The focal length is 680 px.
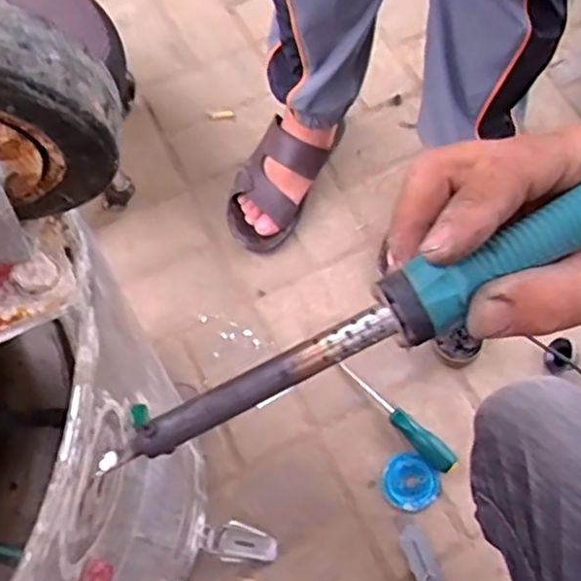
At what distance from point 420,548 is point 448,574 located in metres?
0.04

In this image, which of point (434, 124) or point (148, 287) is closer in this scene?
point (434, 124)

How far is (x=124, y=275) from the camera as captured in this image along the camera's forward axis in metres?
0.96

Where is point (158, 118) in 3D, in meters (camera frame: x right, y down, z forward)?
(-0.197, -0.261, 1.034)

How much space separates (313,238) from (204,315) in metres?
0.18

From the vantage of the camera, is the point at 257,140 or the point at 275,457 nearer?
the point at 275,457

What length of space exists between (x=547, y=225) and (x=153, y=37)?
99.2 centimetres

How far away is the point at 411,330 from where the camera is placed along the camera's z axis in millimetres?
222

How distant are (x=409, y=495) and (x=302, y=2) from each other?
58.6 centimetres

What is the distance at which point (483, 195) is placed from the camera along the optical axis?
0.22m

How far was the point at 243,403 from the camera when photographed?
229 millimetres

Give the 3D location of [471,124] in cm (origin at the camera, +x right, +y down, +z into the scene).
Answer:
(22.2, -20.3, 81.1)

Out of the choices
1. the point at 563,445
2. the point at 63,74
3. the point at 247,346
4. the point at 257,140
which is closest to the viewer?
the point at 63,74

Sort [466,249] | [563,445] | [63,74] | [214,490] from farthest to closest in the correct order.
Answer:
[214,490]
[563,445]
[466,249]
[63,74]

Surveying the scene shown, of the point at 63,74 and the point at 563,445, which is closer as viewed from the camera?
the point at 63,74

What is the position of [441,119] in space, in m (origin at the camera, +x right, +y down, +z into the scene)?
(0.186, -0.211, 0.819)

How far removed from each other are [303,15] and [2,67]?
2.135ft

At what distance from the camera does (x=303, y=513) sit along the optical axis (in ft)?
2.68

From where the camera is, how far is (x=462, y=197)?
22.1 cm

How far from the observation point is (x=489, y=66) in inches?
28.96

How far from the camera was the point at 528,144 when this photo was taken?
223mm

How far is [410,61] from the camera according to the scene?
1065mm

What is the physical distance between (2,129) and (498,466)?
53.1cm
